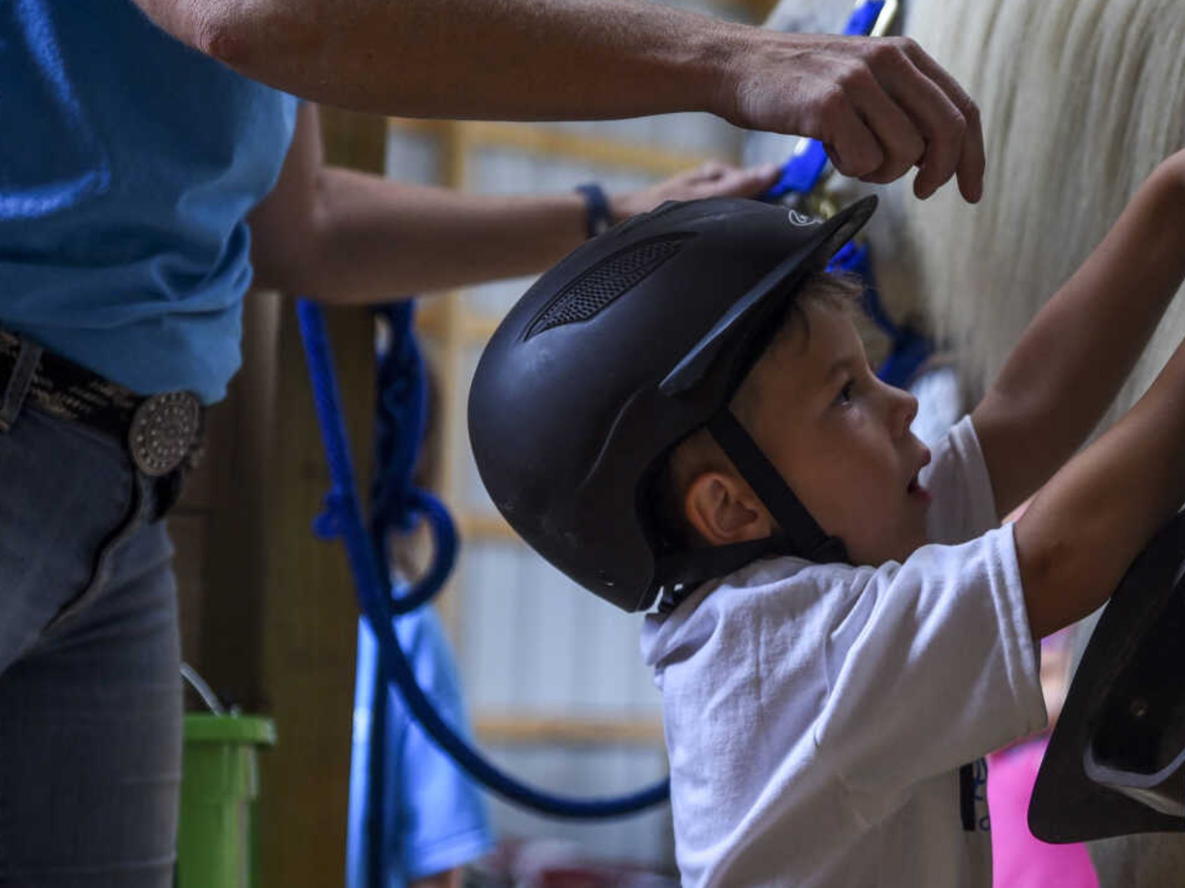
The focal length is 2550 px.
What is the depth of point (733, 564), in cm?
154.0
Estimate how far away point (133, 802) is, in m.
1.76
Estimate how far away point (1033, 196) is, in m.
1.89
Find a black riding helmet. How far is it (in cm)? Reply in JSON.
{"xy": [642, 386], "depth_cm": 151.4}
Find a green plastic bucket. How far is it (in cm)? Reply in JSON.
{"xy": [211, 877], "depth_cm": 200.3}
